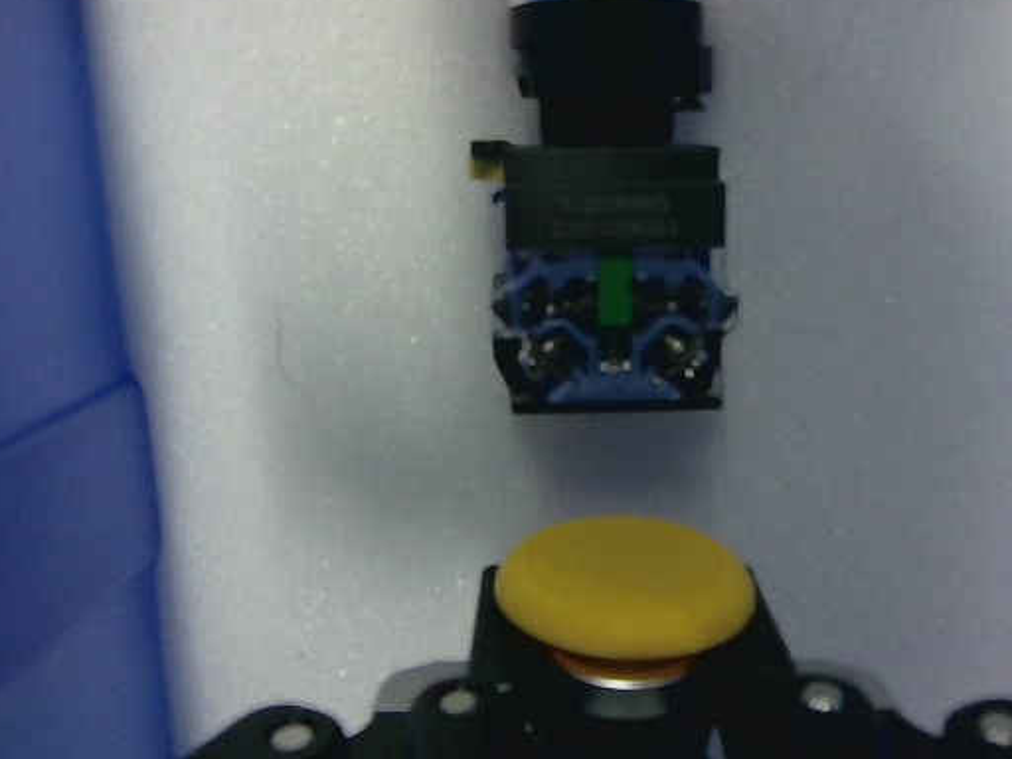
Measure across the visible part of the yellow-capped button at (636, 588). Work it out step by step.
Real span ≈ 3.9 cm
Endpoints: (497, 588), (754, 588)
Span in pixels = 754 − 497 = 257 px
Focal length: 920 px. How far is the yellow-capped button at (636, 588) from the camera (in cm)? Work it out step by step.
Distance from the camera = focal length × real span / span in pixels = 920 × 3.9 / 257 = 14.0 cm
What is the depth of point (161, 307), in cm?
16.3
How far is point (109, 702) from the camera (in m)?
0.15
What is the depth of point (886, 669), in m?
0.12
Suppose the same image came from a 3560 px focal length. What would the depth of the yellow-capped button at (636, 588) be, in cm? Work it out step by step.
Distance from the camera = focal length × real span / span in pixels = 3560 × 3.9 / 257 = 54.0 cm
